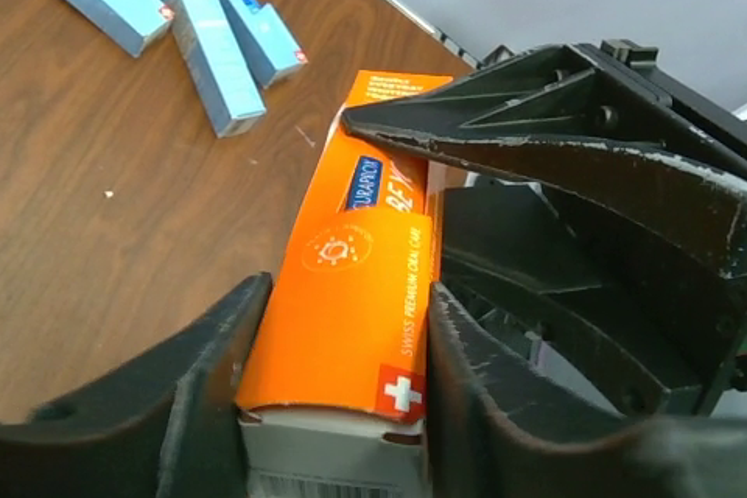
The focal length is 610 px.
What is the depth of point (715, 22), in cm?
66.2
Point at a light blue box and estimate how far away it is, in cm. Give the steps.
Position in the image: (203, 33)
Endpoints: (181, 49), (230, 28)
Apparent size = √((230 - 181)² + (49 - 28)²) = 53 px
True size ≈ 4.4 cm
Distance = focal length × true size / apparent size = 610 × 4.4 / 53 = 50.6 cm
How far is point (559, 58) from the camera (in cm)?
20.4
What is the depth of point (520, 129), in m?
0.187
